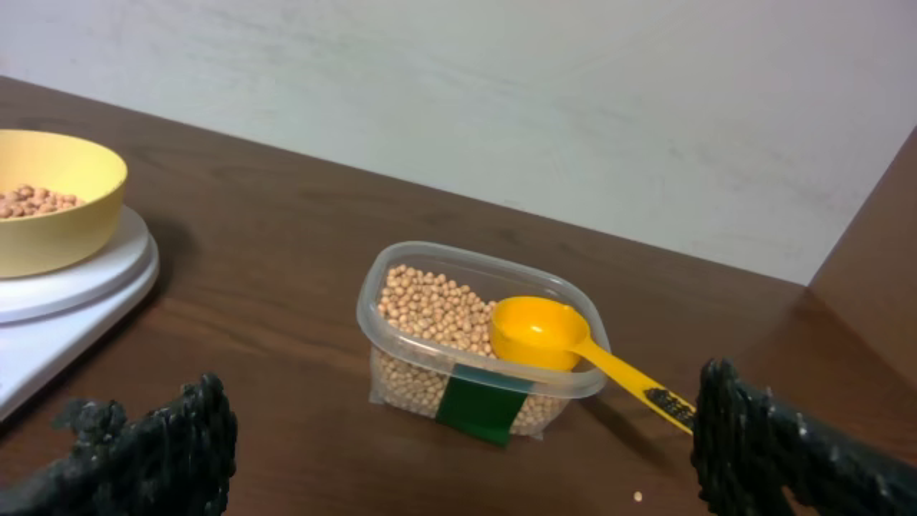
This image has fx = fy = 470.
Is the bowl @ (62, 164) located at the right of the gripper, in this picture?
No
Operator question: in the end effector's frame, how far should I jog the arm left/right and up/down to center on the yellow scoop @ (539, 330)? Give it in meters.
You'd move 0.057 meters right and 0.107 meters down.
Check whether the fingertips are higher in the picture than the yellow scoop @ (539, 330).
No.
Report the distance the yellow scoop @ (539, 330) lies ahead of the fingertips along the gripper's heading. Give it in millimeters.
Looks like 196 millimeters.
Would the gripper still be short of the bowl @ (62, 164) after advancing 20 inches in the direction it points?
No
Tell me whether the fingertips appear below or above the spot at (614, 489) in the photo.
The fingertips appear above the spot at (614, 489) in the photo.
